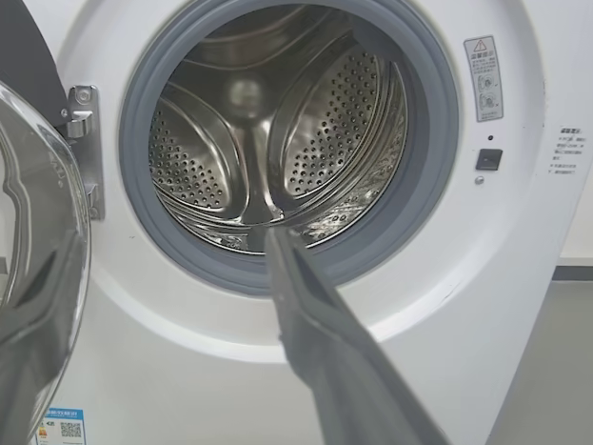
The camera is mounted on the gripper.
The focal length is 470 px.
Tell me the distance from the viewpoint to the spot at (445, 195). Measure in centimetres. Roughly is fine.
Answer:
Close to 54cm.
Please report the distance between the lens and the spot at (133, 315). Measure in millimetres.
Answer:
515mm from the camera.
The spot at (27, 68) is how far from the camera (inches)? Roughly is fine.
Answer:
12in or so.
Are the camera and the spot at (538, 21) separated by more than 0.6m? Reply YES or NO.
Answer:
NO
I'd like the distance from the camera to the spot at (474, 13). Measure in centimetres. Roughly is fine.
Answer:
The camera is 47cm from the spot at (474, 13).
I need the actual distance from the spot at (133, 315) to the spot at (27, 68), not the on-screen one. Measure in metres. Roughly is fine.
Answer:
About 0.30m apart.
